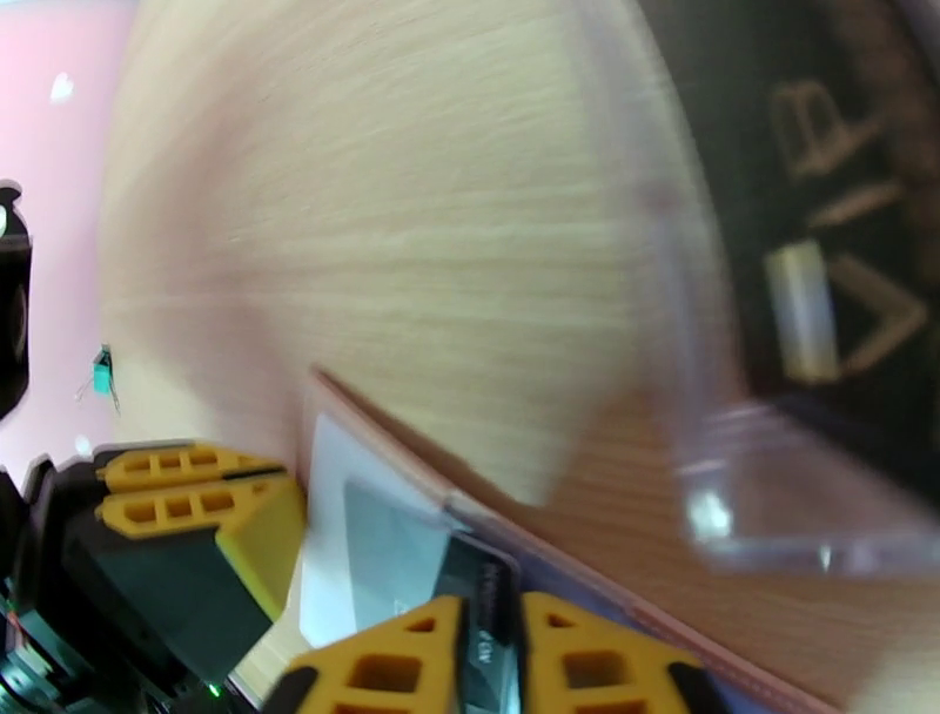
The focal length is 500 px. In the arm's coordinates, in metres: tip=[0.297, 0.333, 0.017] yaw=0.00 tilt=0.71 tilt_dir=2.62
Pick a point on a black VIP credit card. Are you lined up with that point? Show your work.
Black VIP credit card: at (477, 573)
Going straight down, the gripper lands at: (496, 614)
Offset right in the picture: about -0.009 m
Offset up in the picture: about 0.004 m
Picture right, in the arm's axes = (cos(yaw), sin(yaw)) = (cos(0.00), sin(0.00)) = (1.000, 0.000)
Picture up, in the arm's axes = (-sin(yaw), cos(yaw)) = (0.000, 1.000)
Move = offset right * picture right + offset up * picture up = -0.009 * (1.000, 0.000) + 0.004 * (0.000, 1.000) = (-0.009, 0.004) m
New position = tip + move = (0.297, 0.333) + (-0.009, 0.004) = (0.288, 0.337) m
Length of the move = sqrt((-0.009)^2 + 0.004^2) = 0.010 m
Lined up (within 0.02 m)? 0.010 < 0.02, so yes
